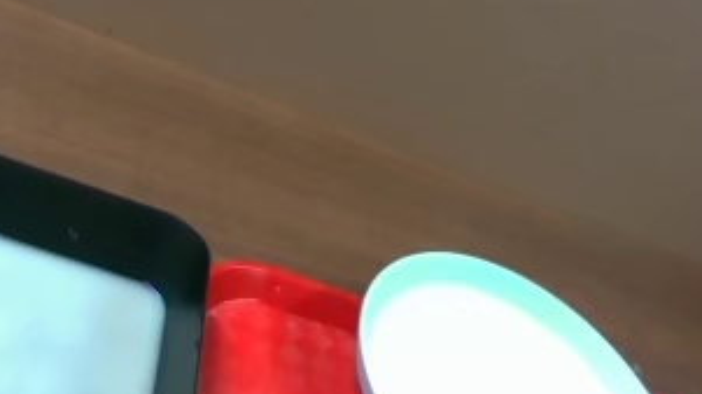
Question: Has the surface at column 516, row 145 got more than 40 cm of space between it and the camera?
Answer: Yes

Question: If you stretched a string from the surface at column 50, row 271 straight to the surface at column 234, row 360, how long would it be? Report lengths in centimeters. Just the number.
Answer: 9.5

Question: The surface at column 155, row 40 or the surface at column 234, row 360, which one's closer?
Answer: surface at column 234, row 360

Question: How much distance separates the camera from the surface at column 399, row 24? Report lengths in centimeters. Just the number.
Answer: 59.9

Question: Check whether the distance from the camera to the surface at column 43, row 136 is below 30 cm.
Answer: No

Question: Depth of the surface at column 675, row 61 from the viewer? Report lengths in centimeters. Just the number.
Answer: 63.9

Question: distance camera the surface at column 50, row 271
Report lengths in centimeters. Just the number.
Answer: 34.1

